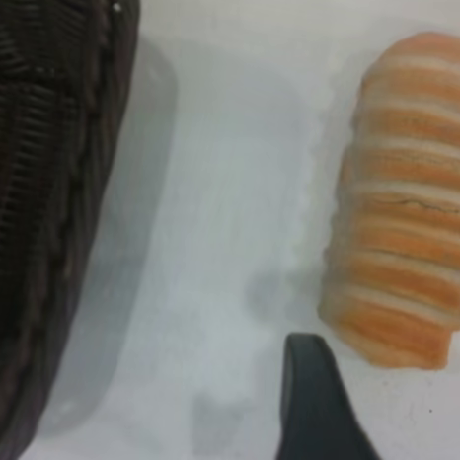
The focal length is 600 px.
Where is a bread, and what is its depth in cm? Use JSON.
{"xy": [408, 248], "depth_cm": 24.7}
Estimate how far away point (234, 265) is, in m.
0.295
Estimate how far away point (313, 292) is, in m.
0.289
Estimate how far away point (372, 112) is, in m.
0.265
